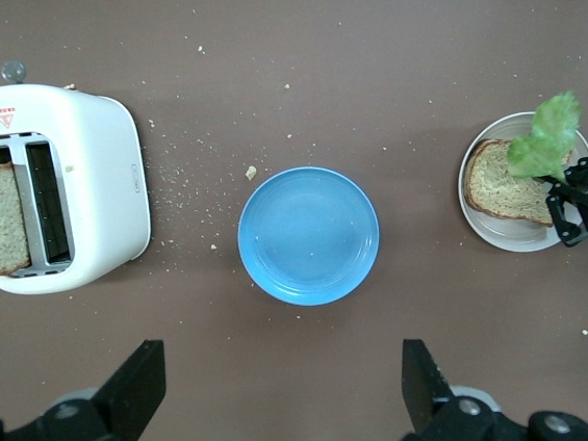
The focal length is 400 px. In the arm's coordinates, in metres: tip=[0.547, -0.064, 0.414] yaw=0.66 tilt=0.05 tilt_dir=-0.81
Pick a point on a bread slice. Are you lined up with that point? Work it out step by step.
Bread slice: pixel (0, 237)
Where the gripper would land: (302, 200)
Gap right in the picture ≈ -0.291 m
Gap up in the picture ≈ -0.003 m
Picture right, in the arm's axes = (cos(yaw), sin(yaw)) = (cos(0.66), sin(0.66)) = (0.790, 0.613)
Picture up, in the arm's axes = (-sin(yaw), cos(yaw)) = (-0.613, 0.790)
Move = gap right · picture right + gap up · picture up = -0.291 · (0.790, 0.613) + (-0.003) · (-0.613, 0.790) = (-0.228, -0.181) m
New position = tip + move = (0.547, -0.064) + (-0.228, -0.181) = (0.319, -0.245) m
Length of the move = √((-0.228)² + (-0.181)²) = 0.291 m
Lined up (within 0.02 m)? 0.291 ≥ 0.02, so no
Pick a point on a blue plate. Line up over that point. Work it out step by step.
Blue plate: pixel (308, 232)
Where the gripper would land: (302, 200)
Gap right in the picture ≈ 0.009 m
Gap up in the picture ≈ -0.047 m
Picture right, in the arm's axes = (cos(yaw), sin(yaw)) = (cos(0.66), sin(0.66)) = (0.790, 0.613)
Picture up, in the arm's axes = (-sin(yaw), cos(yaw)) = (-0.613, 0.790)
Move = gap right · picture right + gap up · picture up = 0.009 · (0.790, 0.613) + (-0.047) · (-0.613, 0.790) = (0.036, -0.032) m
New position = tip + move = (0.547, -0.064) + (0.036, -0.032) = (0.583, -0.096) m
Length of the move = √(0.036² + (-0.032)²) = 0.048 m
Lined up to begin with (within 0.02 m)? 0.048 ≥ 0.02, so no
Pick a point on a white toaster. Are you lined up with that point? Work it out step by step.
White toaster: pixel (70, 141)
Where the gripper would land: (302, 200)
Gap right in the picture ≈ -0.233 m
Gap up in the picture ≈ 0.088 m
Picture right, in the arm's axes = (cos(yaw), sin(yaw)) = (cos(0.66), sin(0.66)) = (0.790, 0.613)
Picture up, in the arm's axes = (-sin(yaw), cos(yaw)) = (-0.613, 0.790)
Move = gap right · picture right + gap up · picture up = -0.233 · (0.790, 0.613) + 0.088 · (-0.613, 0.790) = (-0.238, -0.073) m
New position = tip + move = (0.547, -0.064) + (-0.238, -0.073) = (0.309, -0.137) m
Length of the move = √((-0.238)² + (-0.073)²) = 0.249 m
Lined up (within 0.02 m)? 0.249 ≥ 0.02, so no
